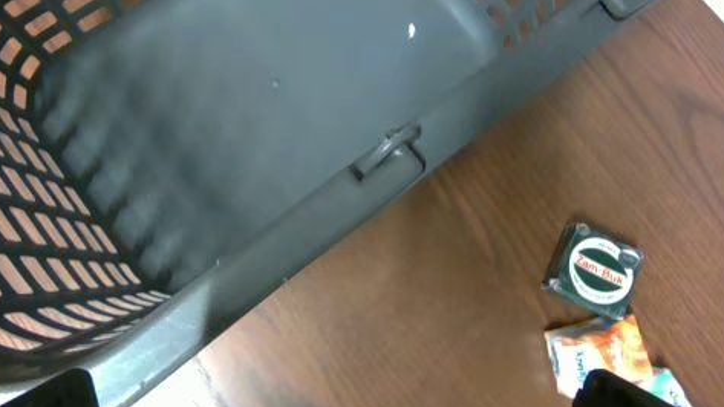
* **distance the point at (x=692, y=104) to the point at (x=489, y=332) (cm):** 30.1
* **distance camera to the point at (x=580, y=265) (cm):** 42.0
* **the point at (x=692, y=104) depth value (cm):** 49.7
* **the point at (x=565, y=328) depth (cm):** 42.3
